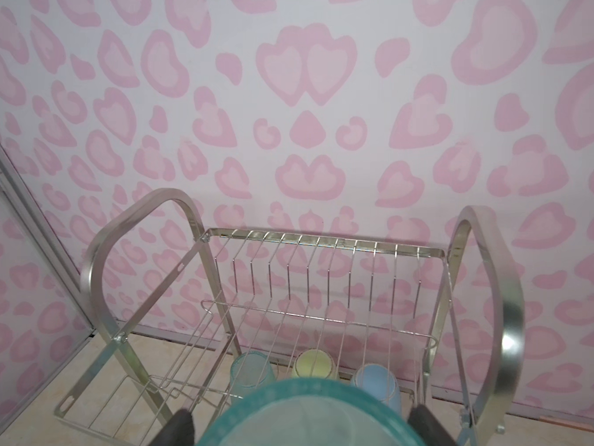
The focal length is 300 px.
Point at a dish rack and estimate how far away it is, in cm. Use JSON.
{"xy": [283, 276], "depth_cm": 54.2}
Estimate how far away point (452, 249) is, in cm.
30.1
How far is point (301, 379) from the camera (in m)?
0.073
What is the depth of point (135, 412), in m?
0.568
